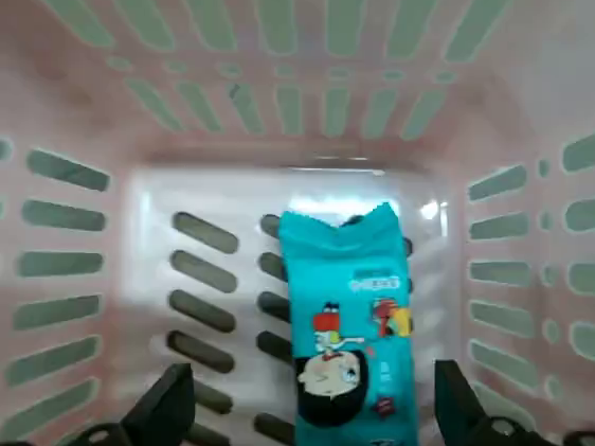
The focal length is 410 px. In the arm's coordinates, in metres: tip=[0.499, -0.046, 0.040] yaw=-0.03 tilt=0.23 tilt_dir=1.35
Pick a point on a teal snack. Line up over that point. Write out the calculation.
Teal snack: pixel (356, 324)
Where the gripper would land: (317, 364)
Error right in the picture ≈ 0.015 m
Error up in the picture ≈ 0.015 m
Picture right, in the arm's axes = (cos(yaw), sin(yaw)) = (cos(-0.03), sin(-0.03)) = (1.000, -0.030)
Picture up, in the arm's axes = (-sin(yaw), cos(yaw)) = (0.030, 1.000)
Move = error right · picture right + error up · picture up = 0.015 · (1.000, -0.030) + 0.015 · (0.030, 1.000) = (0.015, 0.015) m
Target = tip + move = (0.499, -0.046) + (0.015, 0.015) = (0.514, -0.031) m
Distance to move = √(0.015² + 0.015²) = 0.021 m
Already lined up (within 0.02 m)? 0.021 ≥ 0.02, so no
